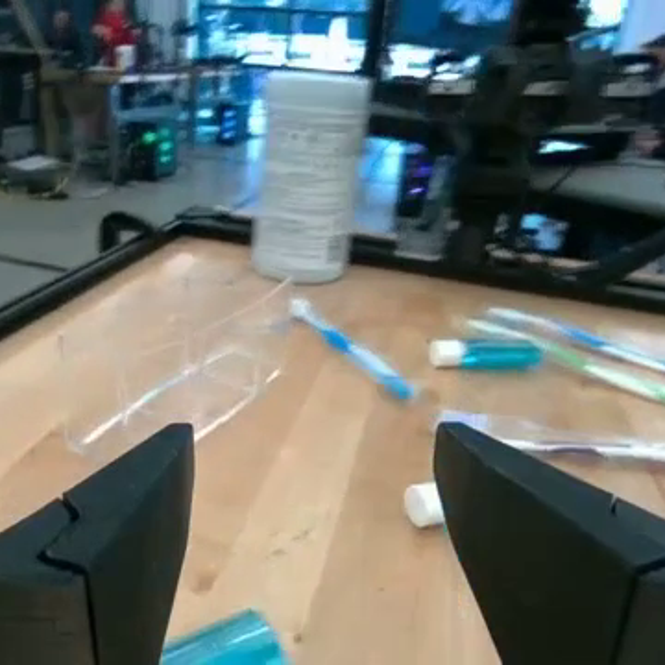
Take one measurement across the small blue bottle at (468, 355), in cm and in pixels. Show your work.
Real size ≈ 9.4 cm
Opposite edges: (429, 355), (540, 355)
Apparent size = 540 − 429 = 111 px
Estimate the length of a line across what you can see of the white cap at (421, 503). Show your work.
Real size ≈ 2.3 cm
Opposite edges: (417, 484), (428, 527)
Apparent size = √((428 − 417)² + (527 − 484)²) = 44 px
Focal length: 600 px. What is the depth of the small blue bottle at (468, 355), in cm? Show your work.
Distance from the camera = focal length × real size / apparent size = 600 × 9.4 / 111 = 50.8 cm
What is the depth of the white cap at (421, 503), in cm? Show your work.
Distance from the camera = focal length × real size / apparent size = 600 × 2.3 / 44 = 31.4 cm
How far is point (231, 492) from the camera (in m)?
0.34
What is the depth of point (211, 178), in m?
4.85
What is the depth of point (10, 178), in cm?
420.1
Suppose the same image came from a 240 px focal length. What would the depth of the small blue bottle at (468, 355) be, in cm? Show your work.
Distance from the camera = focal length × real size / apparent size = 240 × 9.4 / 111 = 20.3 cm
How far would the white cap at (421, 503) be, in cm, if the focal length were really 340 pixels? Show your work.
Distance from the camera = focal length × real size / apparent size = 340 × 2.3 / 44 = 17.8 cm
